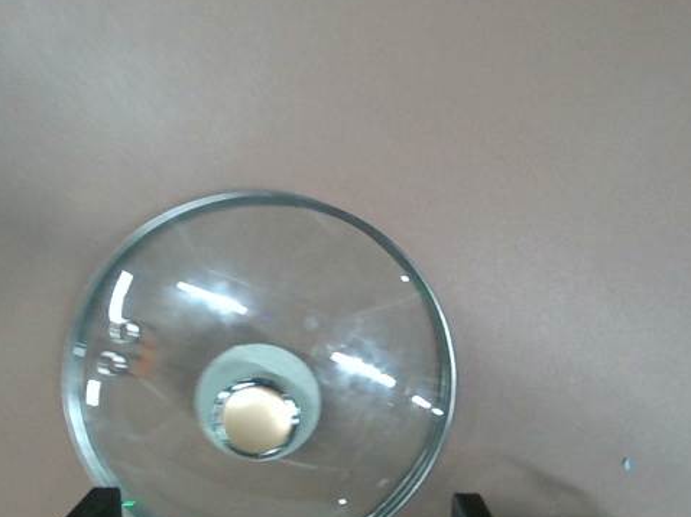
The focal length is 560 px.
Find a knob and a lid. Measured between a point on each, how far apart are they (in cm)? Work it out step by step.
Knob: at (258, 415), depth ≈ 29.0 cm
Lid: at (333, 321), depth ≈ 35.1 cm
Gap in the image plane ≈ 6.2 cm
Depth gap = 35.1 − 29.0 = 6.1 cm
Total distance = √(gap in the image plane² + depth gap²) = √(6.2² + 6.1²) = 8.7 cm
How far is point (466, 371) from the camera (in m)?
0.36
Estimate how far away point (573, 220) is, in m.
0.35
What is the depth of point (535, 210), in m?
0.35
